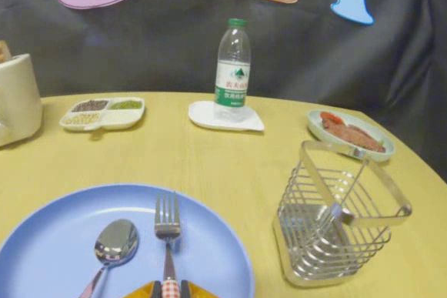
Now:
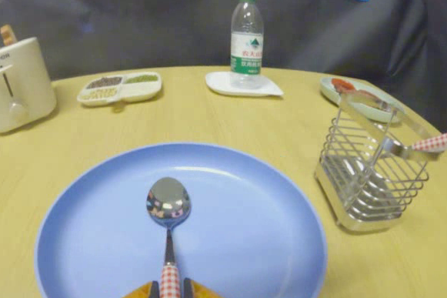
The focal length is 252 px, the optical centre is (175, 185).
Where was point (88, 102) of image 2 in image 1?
[70, 127]
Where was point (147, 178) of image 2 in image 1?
[105, 215]
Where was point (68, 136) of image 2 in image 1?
[44, 161]
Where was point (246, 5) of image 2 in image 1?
[235, 31]
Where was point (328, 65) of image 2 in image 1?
[322, 94]
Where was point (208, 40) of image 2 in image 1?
[202, 63]
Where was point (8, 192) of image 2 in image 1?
out of view
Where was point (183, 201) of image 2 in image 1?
[126, 246]
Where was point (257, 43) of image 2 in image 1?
[242, 74]
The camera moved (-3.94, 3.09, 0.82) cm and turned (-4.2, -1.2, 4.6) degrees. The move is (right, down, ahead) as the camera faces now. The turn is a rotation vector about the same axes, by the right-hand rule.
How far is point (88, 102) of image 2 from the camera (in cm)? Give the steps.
Match in image 1: (70, 127)
Lens distortion: too large to triangulate
Depth by eye ≈ 40.8 cm
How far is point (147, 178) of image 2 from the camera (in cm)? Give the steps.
Match in image 1: (105, 215)
Lens distortion: too large to triangulate
Depth by eye ≈ 24.7 cm
